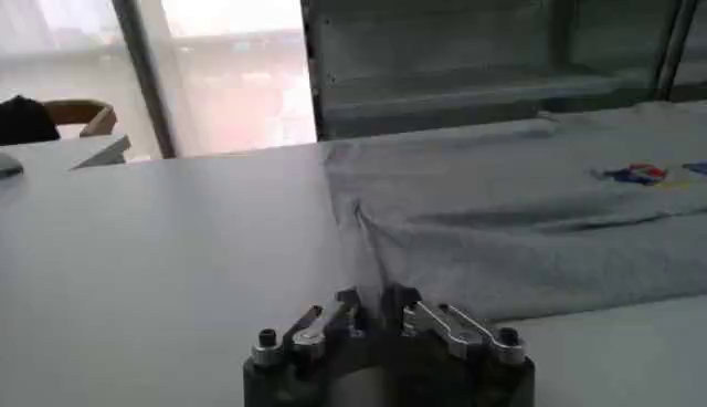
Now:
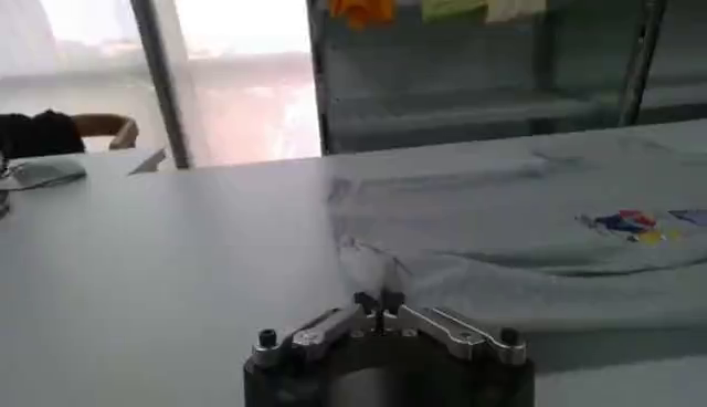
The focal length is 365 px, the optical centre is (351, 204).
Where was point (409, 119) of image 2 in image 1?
[412, 101]
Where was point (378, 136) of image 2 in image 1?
[378, 120]
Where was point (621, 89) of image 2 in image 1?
[652, 62]
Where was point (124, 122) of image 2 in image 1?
[99, 109]
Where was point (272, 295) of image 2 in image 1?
[218, 358]
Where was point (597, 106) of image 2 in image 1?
[622, 83]
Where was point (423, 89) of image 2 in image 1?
[427, 67]
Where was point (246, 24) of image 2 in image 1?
out of view
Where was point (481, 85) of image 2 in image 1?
[490, 63]
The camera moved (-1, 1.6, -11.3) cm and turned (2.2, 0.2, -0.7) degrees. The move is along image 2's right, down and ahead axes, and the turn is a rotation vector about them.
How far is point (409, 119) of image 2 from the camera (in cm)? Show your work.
In image 1: (412, 101)
Lens distortion: small
With the camera's turn undone = (412, 101) rotated by (-2.2, -0.2, 0.7) degrees = (411, 117)
Shift in x = 411 - 409 = 2 px, too small to triangulate
Depth ~ 115.8 cm
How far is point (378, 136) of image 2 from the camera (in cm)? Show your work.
In image 1: (378, 120)
Lens distortion: small
With the camera's turn undone = (378, 120) rotated by (-2.2, -0.2, 0.7) degrees = (377, 135)
Shift in x = 377 - 378 = -1 px, too small to triangulate
Depth ~ 151.3 cm
